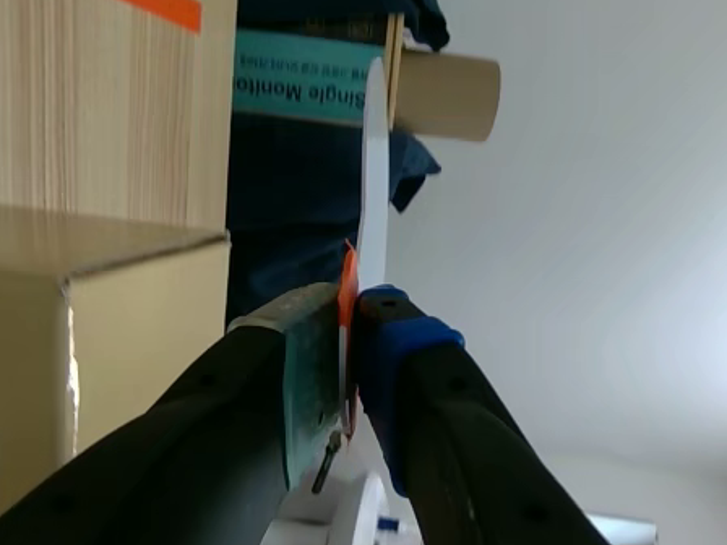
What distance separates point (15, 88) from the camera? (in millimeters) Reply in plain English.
Looking through the camera, point (15, 88) is about 271 mm away.
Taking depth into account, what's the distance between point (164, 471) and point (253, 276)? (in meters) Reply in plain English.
The Euclidean distance from point (164, 471) to point (253, 276) measures 0.553 m.
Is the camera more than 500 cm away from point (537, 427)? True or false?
false
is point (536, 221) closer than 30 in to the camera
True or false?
false
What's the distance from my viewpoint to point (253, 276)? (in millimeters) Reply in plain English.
Seen from the camera, point (253, 276) lies at a depth of 618 mm.
